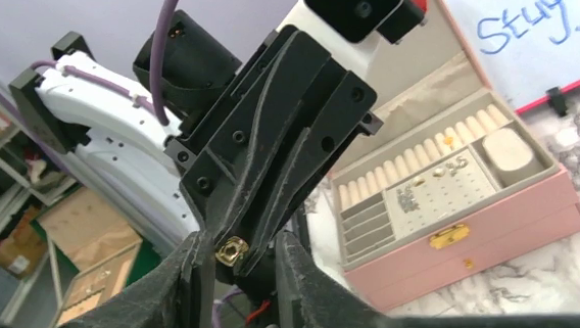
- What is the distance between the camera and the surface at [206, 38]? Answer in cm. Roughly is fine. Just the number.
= 31
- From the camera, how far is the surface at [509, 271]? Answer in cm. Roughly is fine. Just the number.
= 45
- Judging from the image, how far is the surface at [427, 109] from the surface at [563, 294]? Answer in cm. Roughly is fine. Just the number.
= 26
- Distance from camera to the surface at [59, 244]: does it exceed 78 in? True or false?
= False.
